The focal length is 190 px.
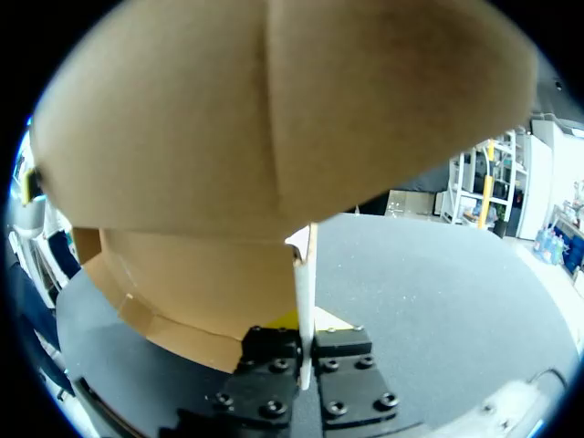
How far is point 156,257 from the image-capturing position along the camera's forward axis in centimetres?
10.2

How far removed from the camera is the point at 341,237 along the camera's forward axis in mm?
407

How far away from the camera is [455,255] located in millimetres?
305

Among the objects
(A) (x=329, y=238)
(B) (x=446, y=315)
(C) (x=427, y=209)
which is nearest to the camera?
(B) (x=446, y=315)

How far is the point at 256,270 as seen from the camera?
0.098m

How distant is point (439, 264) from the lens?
11.28 inches

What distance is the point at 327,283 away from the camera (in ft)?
0.882

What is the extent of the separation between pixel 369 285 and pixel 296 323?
199mm

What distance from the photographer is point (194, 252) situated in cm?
9.6

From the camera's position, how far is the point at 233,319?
5.03 inches

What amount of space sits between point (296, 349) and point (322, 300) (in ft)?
0.566

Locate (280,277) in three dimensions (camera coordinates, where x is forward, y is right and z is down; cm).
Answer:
(9.9, -1.3, 2.3)

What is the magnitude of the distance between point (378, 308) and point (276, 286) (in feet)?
0.553

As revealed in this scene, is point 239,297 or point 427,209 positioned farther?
point 427,209

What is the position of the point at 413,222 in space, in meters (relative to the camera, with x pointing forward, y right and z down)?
(0.482, 0.308, -0.034)

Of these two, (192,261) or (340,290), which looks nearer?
(192,261)

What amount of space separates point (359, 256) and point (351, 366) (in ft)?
0.929

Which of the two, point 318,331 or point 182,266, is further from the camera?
point 182,266

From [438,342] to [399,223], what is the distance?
376 millimetres

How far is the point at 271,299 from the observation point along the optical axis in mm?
109

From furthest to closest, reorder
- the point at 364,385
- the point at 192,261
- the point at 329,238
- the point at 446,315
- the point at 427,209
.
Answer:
the point at 427,209, the point at 329,238, the point at 446,315, the point at 192,261, the point at 364,385

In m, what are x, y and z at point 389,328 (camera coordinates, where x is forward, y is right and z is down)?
(0.185, 0.096, 0.107)

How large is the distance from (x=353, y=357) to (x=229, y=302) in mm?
87
